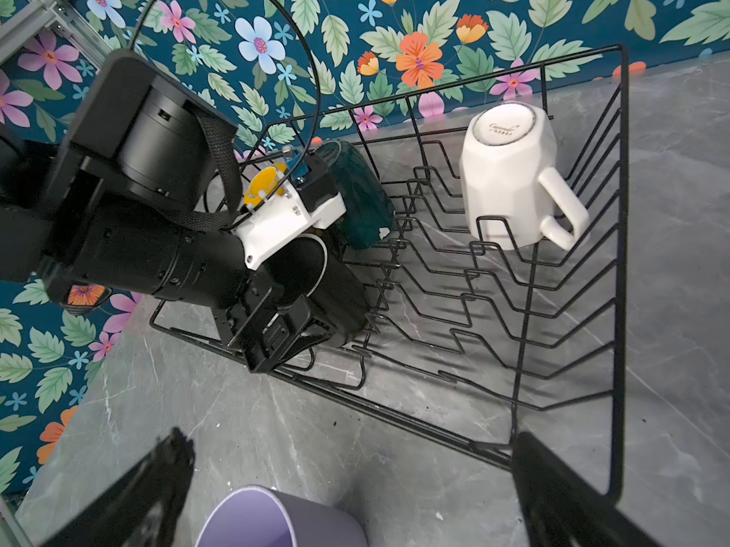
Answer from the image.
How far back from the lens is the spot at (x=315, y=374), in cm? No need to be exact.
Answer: 39
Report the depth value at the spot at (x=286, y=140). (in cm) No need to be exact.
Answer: 70
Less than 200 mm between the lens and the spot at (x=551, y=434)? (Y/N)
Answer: N
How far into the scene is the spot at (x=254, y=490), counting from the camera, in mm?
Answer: 234
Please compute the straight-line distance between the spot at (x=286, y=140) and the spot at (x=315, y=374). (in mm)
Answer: 507
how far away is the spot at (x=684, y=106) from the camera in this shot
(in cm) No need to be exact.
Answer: 36
